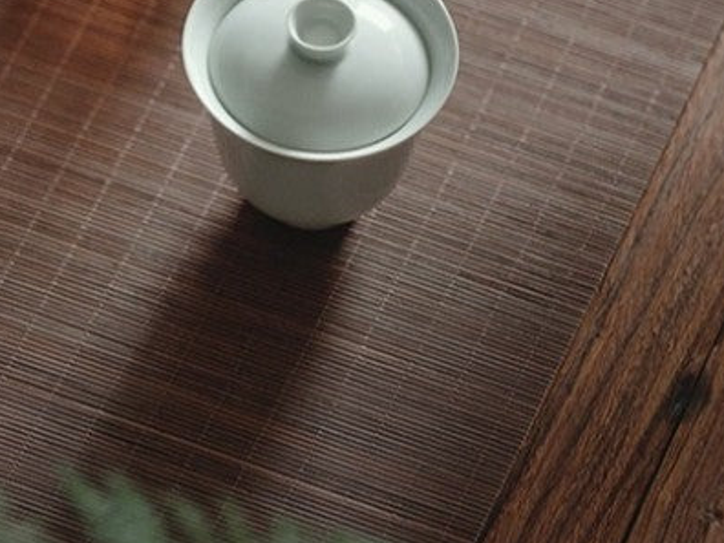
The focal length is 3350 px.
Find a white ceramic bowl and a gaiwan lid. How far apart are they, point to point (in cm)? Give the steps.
White ceramic bowl: pixel (320, 165), depth ≈ 112.3 cm
Gaiwan lid: pixel (319, 64), depth ≈ 112.2 cm
Offset across the image ≈ 3.4 cm
Depth offset = 112.3 − 112.2 = 0.1 cm
Straight-line distance = √(offset across the image² + depth offset²) = √(3.4² + 0.1²) = 3.4 cm
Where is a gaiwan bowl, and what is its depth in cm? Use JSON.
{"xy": [317, 74], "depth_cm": 112.3}
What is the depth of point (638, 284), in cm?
118.8
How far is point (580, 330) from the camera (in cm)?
118.0
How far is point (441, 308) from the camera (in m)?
1.188
